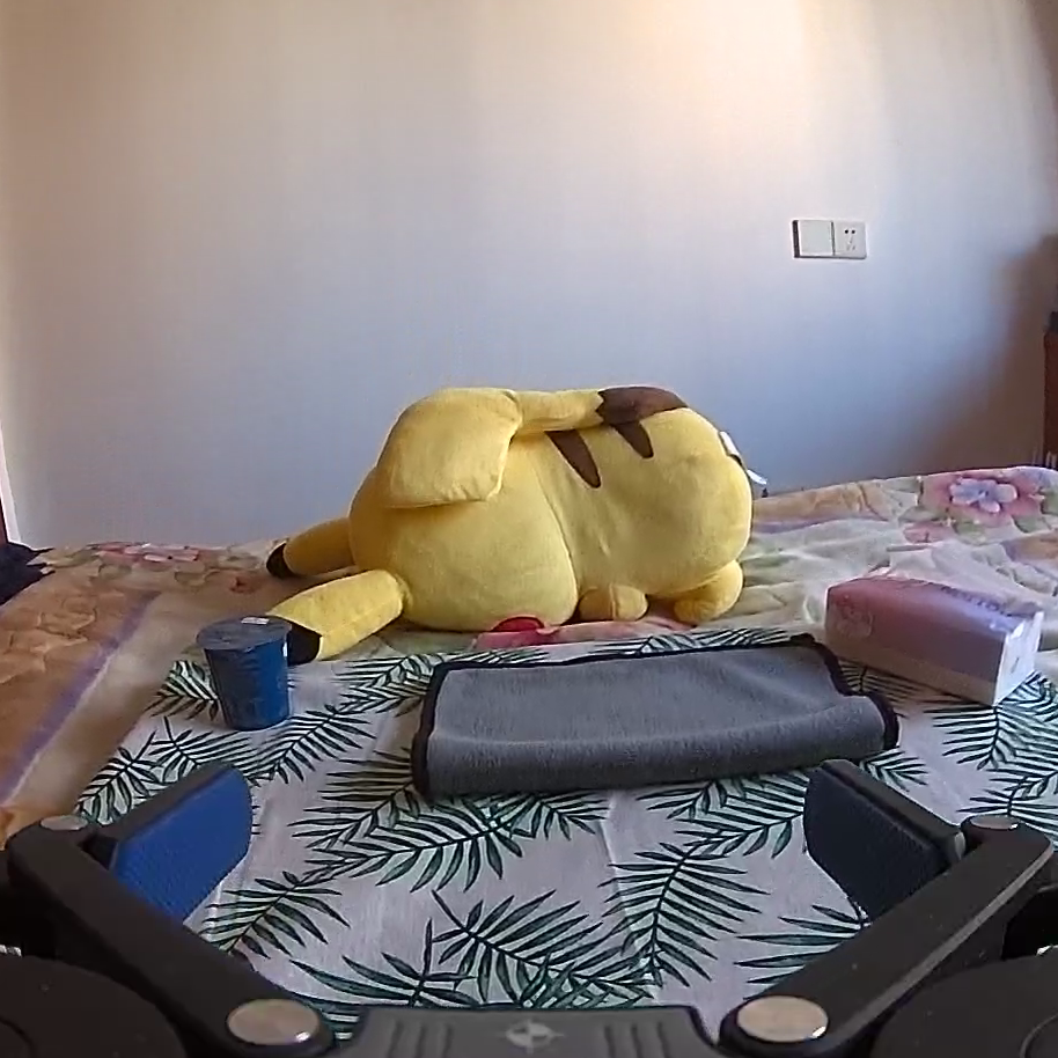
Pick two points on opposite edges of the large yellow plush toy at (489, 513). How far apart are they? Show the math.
Actual size ≈ 46.2 cm
Opposite edges: (306, 532), (750, 488)
Size in the image = √((750 − 306)² + (532 − 488)²) = 446 px
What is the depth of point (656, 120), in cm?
159.9
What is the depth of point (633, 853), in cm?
41.7
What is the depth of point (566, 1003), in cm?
31.7
